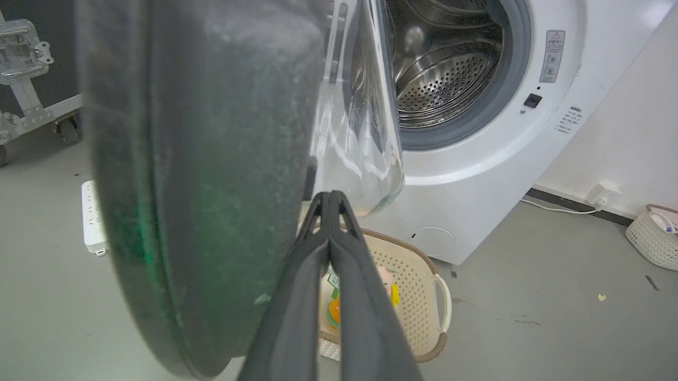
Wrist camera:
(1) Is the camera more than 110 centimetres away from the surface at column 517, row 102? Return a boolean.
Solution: false
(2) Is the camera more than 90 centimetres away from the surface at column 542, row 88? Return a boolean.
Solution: false
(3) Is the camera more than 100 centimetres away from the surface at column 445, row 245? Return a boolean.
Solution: false
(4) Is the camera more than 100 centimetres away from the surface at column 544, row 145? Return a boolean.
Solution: false
